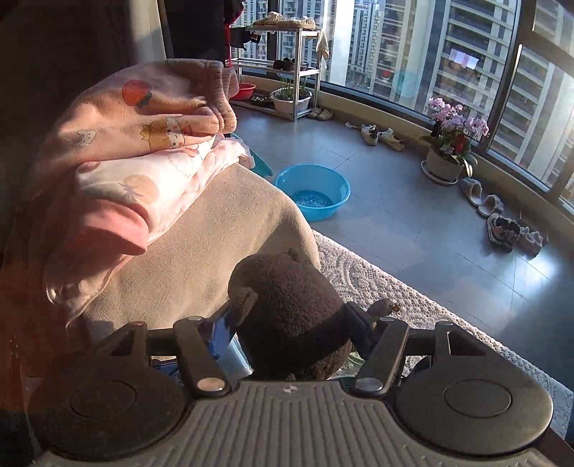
Is point <475, 348> in excess of 0.16 feet from the lens?

Yep.

Where in the image can you see a metal rack? Not visible? Then just say 'N/A'.

<287, 72>

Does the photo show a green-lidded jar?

Nope.

Check whether the camera can see a potted orchid.

Yep.

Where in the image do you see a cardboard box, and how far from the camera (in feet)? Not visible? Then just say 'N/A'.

N/A

